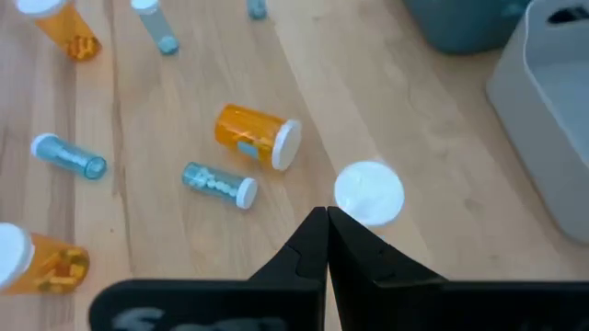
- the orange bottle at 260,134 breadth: 3.7 centimeters
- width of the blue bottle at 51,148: 2.3 centimeters
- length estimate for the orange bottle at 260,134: 7.4 centimeters
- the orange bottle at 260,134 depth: 24.6 centimeters
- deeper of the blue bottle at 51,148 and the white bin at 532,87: The blue bottle
